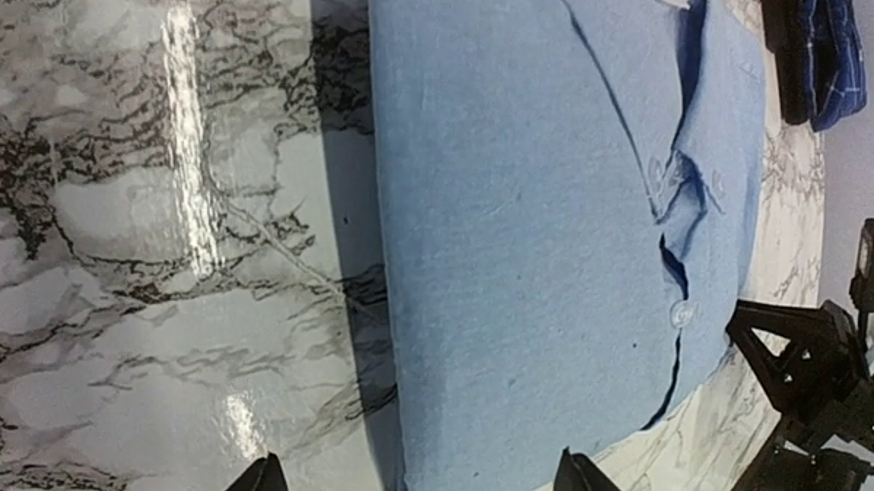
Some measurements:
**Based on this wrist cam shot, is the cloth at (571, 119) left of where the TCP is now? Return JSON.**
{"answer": false}

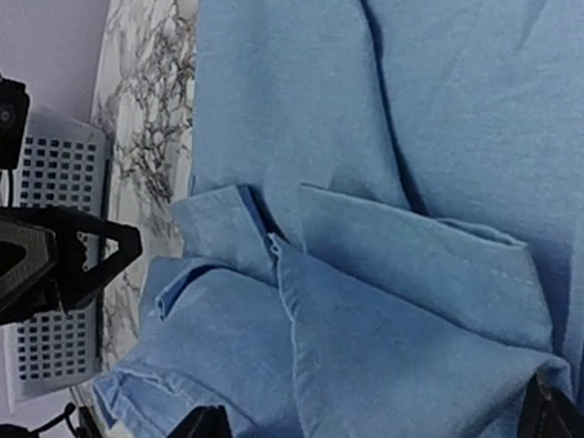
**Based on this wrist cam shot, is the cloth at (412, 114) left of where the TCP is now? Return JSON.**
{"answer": false}

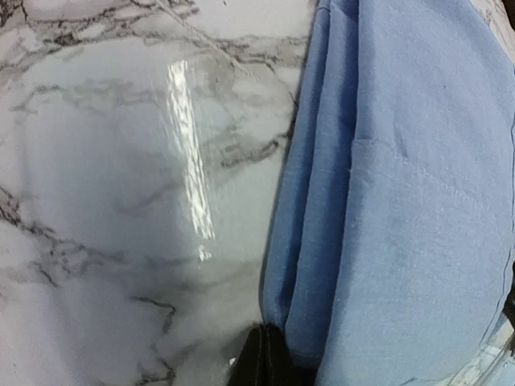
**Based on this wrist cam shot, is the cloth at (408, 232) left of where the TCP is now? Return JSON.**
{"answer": false}

